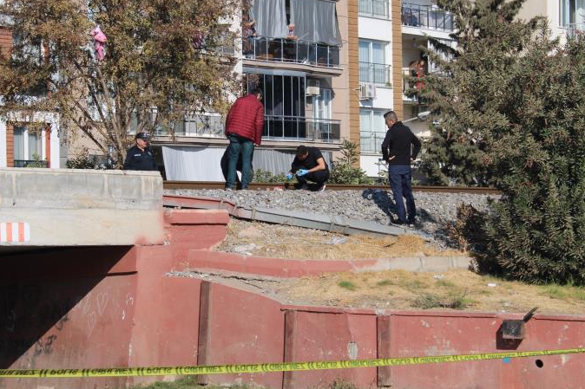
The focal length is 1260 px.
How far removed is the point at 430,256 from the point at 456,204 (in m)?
4.73

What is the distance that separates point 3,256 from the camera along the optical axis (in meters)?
22.3

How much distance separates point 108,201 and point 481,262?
20.4 ft

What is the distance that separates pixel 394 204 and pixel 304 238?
3.14 meters

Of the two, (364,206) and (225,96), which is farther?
(225,96)

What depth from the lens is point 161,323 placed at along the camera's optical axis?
19.0 m

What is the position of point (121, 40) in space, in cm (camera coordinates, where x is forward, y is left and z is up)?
(2645, 360, 326)

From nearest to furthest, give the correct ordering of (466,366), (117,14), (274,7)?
1. (466,366)
2. (117,14)
3. (274,7)

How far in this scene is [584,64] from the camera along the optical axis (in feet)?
66.7

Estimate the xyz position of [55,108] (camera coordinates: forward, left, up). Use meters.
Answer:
(27.10, 5.11, 1.86)

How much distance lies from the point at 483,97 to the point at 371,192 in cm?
404

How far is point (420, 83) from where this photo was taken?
5282cm

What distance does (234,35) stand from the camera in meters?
28.2

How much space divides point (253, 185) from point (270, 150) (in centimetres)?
2371

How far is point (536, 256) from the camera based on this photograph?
64.0ft

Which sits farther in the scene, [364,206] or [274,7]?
[274,7]

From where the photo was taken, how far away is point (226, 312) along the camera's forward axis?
18106 mm

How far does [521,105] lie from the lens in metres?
20.4

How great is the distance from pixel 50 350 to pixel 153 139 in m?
23.3

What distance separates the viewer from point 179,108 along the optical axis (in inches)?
1106

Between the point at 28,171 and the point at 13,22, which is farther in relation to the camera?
the point at 13,22

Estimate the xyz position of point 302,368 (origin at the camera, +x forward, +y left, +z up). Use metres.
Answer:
(12.81, -0.10, -1.77)

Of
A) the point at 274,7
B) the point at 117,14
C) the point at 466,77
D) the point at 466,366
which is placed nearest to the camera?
the point at 466,366
